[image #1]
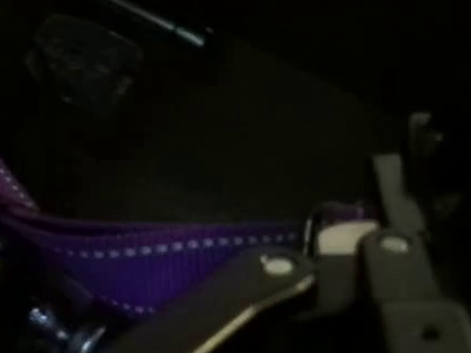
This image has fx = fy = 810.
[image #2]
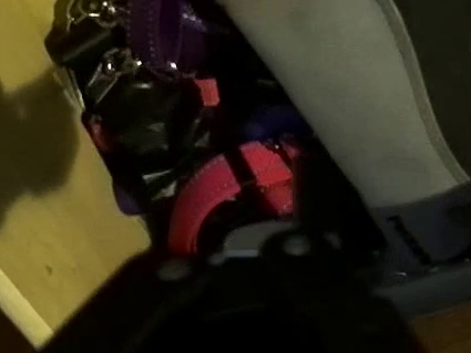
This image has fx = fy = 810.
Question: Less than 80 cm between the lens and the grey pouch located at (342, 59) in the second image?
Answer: yes

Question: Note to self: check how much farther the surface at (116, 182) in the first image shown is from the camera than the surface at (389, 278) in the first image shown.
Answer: around 52.5 cm

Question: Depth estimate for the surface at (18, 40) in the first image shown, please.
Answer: around 60.3 cm

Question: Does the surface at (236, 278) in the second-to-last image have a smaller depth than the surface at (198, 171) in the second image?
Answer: yes

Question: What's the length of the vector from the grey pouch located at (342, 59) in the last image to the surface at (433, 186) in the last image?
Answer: around 7.9 cm

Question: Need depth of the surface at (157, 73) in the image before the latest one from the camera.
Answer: around 64.9 cm

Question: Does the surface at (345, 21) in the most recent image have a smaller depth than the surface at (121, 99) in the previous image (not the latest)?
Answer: yes

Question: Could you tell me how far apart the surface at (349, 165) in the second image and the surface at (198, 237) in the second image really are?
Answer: around 9.4 cm

